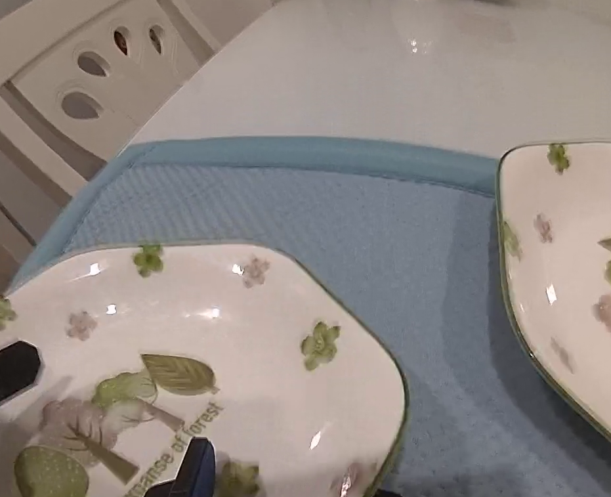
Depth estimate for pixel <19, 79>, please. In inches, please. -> about 11.0 inches
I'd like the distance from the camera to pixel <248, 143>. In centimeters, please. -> about 24.4 centimeters
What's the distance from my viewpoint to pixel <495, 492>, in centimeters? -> about 10.1 centimeters
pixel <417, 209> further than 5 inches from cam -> yes
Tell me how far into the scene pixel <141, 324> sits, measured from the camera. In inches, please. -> about 5.8 inches
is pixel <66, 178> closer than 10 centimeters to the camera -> no
